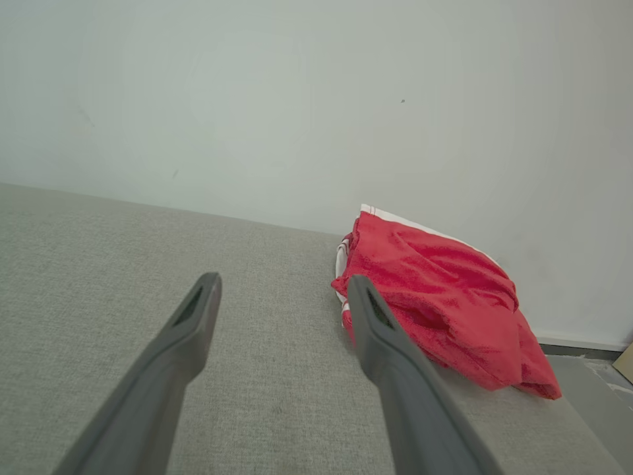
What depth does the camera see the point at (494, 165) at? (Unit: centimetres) Close to 64.5 cm.
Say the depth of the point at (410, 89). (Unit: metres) About 0.560 m.
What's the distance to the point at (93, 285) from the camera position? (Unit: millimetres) About 244 mm from the camera.
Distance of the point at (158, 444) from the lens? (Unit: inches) 2.4 in or so.
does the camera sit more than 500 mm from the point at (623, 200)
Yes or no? yes
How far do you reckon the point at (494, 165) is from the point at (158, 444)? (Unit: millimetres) 712 mm or so.
